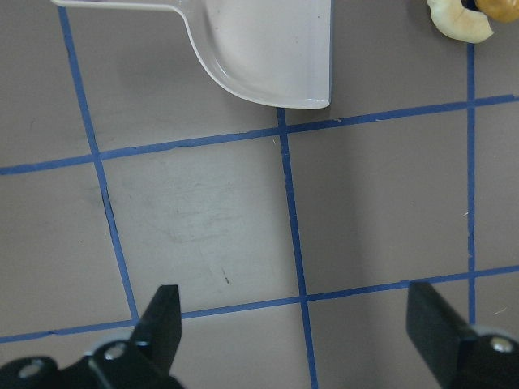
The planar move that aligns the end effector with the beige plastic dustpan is 0.9 inches to the left and 5.8 inches up.
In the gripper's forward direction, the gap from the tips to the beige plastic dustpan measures 12.9 inches.
